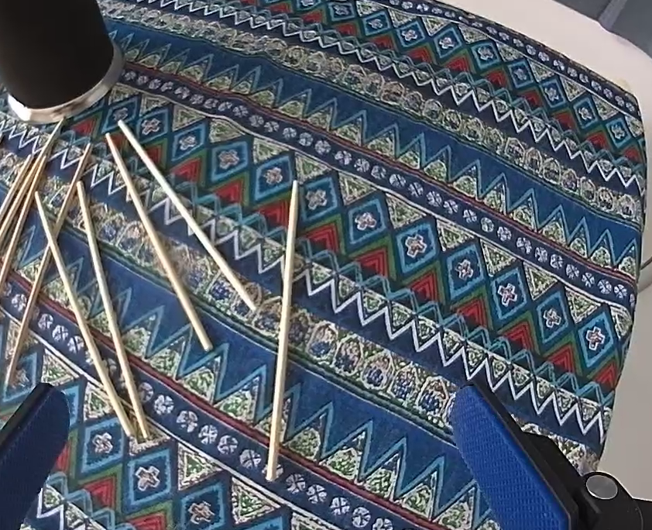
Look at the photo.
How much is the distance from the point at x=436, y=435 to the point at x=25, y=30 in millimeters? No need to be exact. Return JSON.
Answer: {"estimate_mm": 396}
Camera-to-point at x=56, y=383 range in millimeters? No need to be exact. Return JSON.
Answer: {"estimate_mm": 261}
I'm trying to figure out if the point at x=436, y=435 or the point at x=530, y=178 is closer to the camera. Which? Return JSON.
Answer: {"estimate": "point at x=436, y=435"}
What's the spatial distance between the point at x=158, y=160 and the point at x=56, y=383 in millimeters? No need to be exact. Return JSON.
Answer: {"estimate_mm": 178}
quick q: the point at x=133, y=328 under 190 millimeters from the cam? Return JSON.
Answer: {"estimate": false}
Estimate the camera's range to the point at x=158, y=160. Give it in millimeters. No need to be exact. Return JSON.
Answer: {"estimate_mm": 336}
